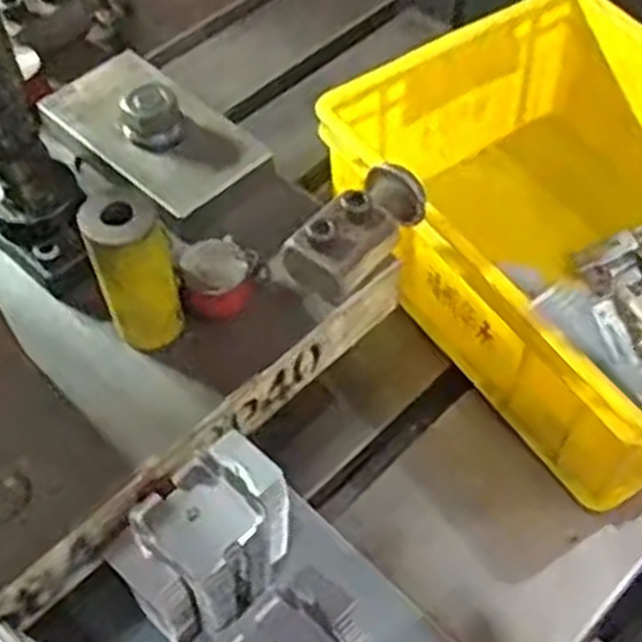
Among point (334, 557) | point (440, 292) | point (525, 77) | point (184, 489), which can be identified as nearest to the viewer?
point (184, 489)

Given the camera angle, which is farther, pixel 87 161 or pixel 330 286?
pixel 87 161

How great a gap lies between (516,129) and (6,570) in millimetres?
575

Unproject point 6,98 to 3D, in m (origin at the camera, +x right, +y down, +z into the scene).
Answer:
(-0.165, -0.117, 0.485)

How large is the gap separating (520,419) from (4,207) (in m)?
0.365

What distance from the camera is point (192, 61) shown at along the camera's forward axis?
0.983 m

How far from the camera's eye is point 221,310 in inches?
21.43

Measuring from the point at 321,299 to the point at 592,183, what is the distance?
0.364 m

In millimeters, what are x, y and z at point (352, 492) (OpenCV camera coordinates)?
(23, 127, 669)

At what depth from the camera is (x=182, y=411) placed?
1.656 feet

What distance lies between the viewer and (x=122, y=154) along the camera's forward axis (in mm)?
598

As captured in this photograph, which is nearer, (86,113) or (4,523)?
(4,523)

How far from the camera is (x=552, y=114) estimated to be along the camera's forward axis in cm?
80.4

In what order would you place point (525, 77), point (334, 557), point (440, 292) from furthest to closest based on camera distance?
point (525, 77), point (440, 292), point (334, 557)

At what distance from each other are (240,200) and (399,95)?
0.189 m

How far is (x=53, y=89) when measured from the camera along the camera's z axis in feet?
2.211

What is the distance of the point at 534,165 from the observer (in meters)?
0.813

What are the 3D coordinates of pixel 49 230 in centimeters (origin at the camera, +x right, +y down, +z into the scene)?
(-16.1, -5.4, 54.6)

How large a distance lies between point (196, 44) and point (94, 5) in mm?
273

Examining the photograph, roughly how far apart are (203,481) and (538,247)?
40.1cm

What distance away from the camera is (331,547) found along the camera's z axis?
1.939 ft

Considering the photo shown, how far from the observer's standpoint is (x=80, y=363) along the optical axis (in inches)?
20.85
